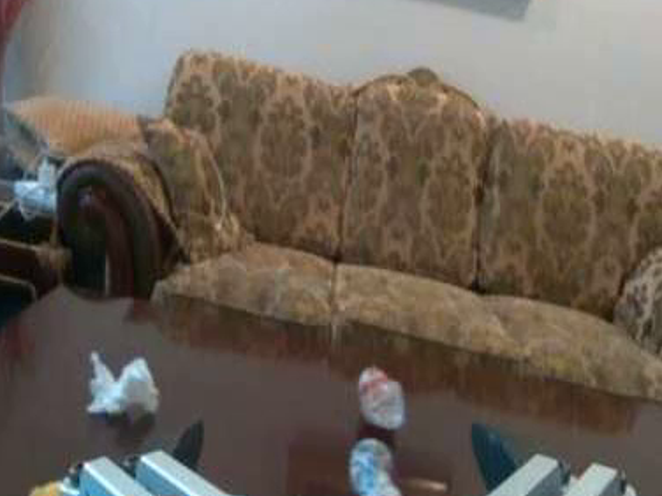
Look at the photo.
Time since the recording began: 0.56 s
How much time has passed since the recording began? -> 0.56 s
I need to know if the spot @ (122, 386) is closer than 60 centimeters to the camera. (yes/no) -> no
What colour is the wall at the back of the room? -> The wall is a pale, greyish white.
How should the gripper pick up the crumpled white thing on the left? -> Close on it gently from both sides, since it looks light and soft.
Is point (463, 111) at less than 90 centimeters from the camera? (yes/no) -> no
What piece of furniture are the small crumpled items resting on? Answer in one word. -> Table
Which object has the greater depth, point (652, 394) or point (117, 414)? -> point (652, 394)
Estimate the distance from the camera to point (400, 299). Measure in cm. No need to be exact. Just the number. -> 175
